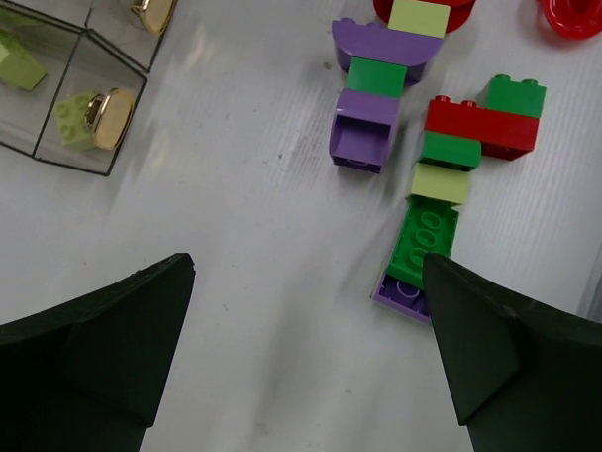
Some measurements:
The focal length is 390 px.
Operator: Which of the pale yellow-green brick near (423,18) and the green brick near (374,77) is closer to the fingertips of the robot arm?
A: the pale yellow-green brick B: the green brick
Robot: B
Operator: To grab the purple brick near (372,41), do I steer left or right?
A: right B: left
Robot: A
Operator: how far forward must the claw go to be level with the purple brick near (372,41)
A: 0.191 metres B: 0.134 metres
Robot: B
